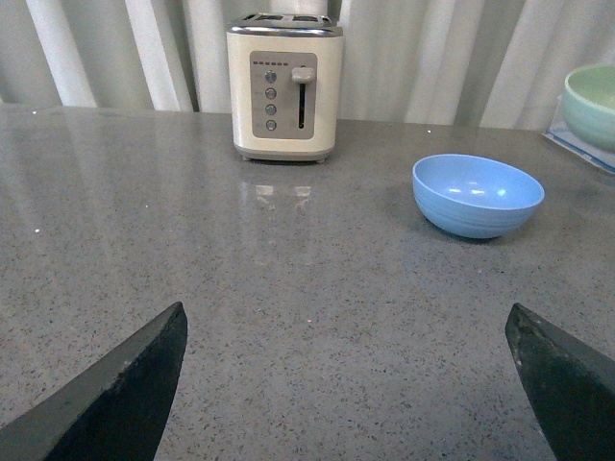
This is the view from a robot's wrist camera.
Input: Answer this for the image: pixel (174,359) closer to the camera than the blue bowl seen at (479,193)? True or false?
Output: true
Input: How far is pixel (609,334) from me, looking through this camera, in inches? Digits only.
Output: 11.7
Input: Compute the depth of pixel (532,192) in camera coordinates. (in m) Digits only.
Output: 0.396
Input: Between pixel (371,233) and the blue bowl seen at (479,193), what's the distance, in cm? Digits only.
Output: 15.0
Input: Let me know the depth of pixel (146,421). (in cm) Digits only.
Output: 8.0
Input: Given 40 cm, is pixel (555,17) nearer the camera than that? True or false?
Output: false
